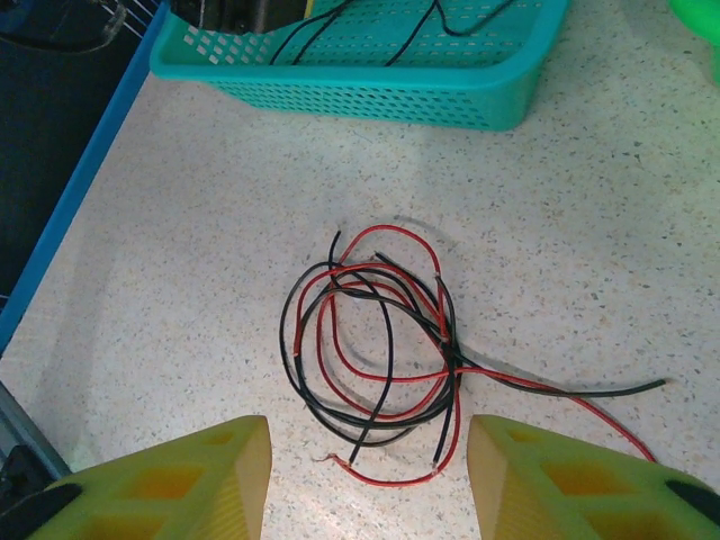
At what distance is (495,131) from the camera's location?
1.076 ft

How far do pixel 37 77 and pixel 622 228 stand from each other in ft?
2.286

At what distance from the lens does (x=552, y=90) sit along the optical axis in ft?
1.056

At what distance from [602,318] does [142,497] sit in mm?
268

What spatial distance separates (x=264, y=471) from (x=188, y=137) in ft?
1.651

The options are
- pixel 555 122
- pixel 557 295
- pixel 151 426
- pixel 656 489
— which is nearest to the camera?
pixel 656 489

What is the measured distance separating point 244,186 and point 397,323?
0.738 feet

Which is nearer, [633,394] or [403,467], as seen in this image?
[633,394]

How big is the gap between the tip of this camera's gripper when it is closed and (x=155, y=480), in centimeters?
4.1

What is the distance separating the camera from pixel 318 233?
0.384 metres

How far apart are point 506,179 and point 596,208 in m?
0.064

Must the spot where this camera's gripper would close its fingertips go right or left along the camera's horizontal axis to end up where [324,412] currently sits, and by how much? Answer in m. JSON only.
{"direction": "left", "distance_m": 0.028}

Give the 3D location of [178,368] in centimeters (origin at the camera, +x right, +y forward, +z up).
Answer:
(-17.4, 41.6, -8.9)

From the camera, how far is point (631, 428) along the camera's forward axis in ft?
0.799

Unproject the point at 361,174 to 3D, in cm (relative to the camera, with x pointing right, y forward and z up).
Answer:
(0.0, 38.1, 8.6)

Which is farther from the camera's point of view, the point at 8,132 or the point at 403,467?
the point at 8,132

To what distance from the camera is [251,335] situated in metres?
0.387

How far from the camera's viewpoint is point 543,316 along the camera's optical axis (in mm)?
281

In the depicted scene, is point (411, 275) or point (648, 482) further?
point (411, 275)

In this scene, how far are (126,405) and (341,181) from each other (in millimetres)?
306

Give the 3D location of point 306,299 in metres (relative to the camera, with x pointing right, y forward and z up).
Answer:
(-0.046, 0.371, -0.021)

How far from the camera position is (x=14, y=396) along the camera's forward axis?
0.531m

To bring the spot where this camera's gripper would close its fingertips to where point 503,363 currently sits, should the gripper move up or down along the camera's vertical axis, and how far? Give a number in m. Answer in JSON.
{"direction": "down", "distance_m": 0.023}

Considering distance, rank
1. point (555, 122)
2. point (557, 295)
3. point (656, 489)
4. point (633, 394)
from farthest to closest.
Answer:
point (555, 122)
point (557, 295)
point (633, 394)
point (656, 489)

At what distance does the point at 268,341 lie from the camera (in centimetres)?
37.6

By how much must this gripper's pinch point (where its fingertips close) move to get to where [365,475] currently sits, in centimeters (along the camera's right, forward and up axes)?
(0.1, 21.2, -10.5)

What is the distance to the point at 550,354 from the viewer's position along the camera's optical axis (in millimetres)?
273
